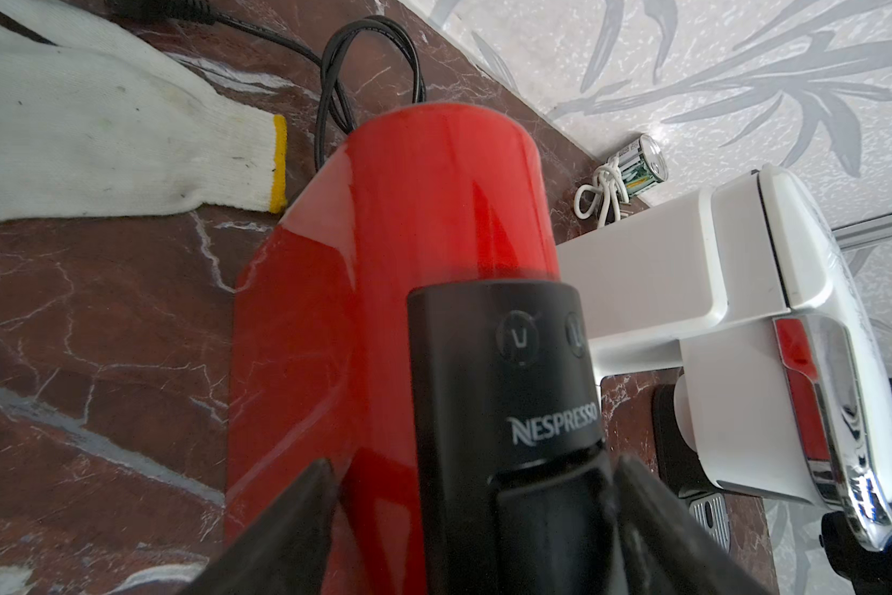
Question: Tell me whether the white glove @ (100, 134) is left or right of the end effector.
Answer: Left

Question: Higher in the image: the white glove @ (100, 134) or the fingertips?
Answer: The white glove @ (100, 134)

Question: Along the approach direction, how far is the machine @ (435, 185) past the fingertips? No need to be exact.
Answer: ~3 centimetres

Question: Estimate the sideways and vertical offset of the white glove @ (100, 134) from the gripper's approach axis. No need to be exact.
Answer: Left: 21 centimetres; up: 6 centimetres

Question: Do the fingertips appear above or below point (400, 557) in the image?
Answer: Above

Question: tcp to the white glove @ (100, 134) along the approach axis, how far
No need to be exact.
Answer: ~15 centimetres

